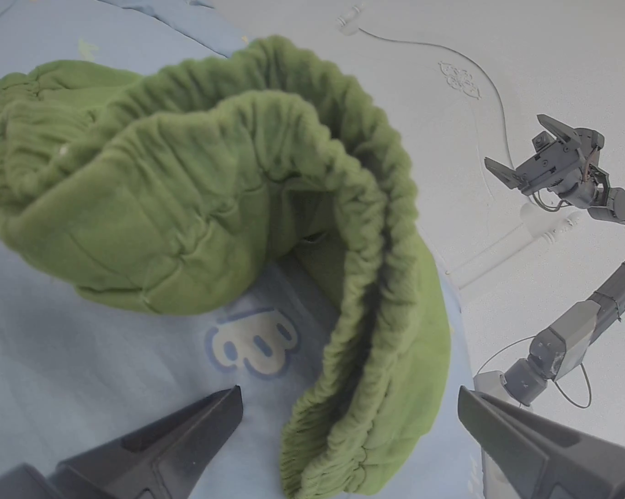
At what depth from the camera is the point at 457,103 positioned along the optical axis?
2.436ft

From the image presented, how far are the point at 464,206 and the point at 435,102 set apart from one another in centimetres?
43.6

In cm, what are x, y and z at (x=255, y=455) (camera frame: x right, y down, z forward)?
(-2.6, 7.9, 7.2)

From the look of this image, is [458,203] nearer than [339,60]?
Yes

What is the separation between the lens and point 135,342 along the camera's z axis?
0.073 meters

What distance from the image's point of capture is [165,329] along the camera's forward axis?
84 millimetres

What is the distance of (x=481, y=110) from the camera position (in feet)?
2.297

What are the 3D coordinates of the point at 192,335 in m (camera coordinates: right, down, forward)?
(-0.050, 0.034, 0.090)

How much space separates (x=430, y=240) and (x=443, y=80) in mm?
665

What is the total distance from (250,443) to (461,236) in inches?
36.29

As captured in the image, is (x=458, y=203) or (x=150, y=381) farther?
(x=458, y=203)

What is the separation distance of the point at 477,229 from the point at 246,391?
92.3 cm

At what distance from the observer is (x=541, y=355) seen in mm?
286

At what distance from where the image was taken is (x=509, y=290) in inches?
26.31

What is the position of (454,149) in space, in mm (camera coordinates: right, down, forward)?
(517, -396, 770)

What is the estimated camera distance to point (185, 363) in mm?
81

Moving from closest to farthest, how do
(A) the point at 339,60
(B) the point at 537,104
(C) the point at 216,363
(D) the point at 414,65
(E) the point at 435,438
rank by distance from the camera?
(C) the point at 216,363 → (E) the point at 435,438 → (B) the point at 537,104 → (D) the point at 414,65 → (A) the point at 339,60

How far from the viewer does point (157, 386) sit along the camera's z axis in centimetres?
6.8

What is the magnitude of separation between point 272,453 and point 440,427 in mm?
183

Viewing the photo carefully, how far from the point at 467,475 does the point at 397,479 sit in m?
0.133

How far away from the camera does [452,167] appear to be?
77.9cm

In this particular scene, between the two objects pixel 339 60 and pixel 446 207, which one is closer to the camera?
pixel 446 207

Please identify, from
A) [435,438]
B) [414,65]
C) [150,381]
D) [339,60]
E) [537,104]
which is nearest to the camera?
[150,381]
